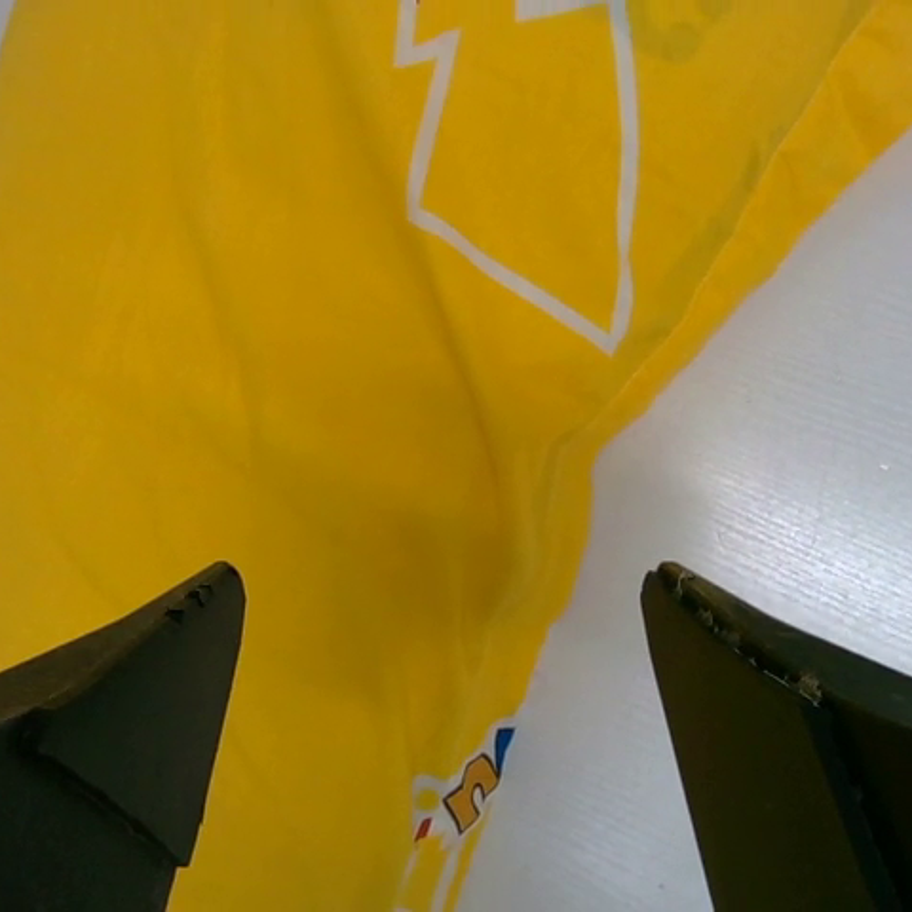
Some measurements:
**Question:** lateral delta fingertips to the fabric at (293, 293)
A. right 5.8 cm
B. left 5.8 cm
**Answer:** B

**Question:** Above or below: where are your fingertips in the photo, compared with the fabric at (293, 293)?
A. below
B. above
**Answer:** A

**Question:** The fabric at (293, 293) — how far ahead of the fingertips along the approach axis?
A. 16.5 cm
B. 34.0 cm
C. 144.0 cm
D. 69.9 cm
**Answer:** A

